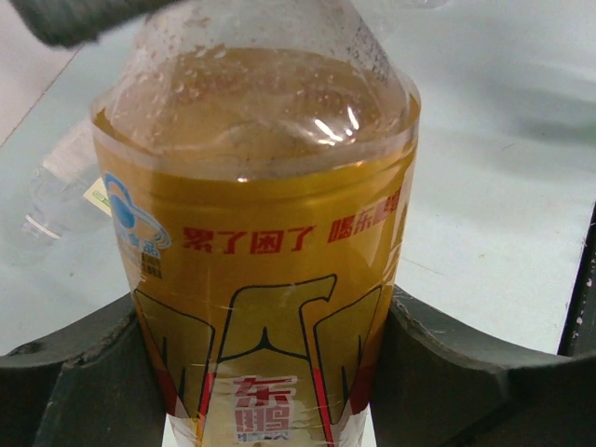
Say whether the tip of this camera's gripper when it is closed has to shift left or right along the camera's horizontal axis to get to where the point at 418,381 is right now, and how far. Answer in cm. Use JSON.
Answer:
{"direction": "right", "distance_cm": 3.3}

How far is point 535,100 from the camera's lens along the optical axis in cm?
41.1

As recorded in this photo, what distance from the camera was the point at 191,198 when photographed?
6.0 cm

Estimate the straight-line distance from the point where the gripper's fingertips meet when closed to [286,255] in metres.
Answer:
0.085

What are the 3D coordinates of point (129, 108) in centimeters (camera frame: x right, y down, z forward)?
(-3.0, -2.0, 6.9)

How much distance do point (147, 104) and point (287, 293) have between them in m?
0.041

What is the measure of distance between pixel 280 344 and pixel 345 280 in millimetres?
18

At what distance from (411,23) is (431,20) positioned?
0.077 feet

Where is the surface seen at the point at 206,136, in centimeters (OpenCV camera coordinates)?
(-1.4, -1.4, 6.2)

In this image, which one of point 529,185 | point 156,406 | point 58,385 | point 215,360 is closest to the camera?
point 58,385

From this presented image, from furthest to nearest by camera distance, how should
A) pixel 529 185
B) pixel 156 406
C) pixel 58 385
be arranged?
pixel 529 185
pixel 156 406
pixel 58 385

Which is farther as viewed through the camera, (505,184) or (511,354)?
(505,184)

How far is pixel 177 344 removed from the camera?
82 mm

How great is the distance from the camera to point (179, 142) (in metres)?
0.062

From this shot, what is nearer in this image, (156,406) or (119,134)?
(119,134)

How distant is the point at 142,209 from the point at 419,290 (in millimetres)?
323

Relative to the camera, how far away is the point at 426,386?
0.074 metres

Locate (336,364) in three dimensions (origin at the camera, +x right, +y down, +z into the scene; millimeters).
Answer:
(8, 31, 88)

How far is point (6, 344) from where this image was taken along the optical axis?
0.409m

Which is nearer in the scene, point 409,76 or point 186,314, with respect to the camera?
point 186,314

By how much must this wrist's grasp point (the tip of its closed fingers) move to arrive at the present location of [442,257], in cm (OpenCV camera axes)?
(13.8, 1.2, 21.2)

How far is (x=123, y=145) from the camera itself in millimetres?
64

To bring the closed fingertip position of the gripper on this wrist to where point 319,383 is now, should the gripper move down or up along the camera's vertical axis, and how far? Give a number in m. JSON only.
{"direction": "down", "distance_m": 0.018}

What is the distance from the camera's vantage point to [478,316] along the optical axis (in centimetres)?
33.5

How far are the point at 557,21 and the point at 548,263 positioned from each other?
285mm

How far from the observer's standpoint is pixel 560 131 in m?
0.392

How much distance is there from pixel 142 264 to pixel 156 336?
22 millimetres
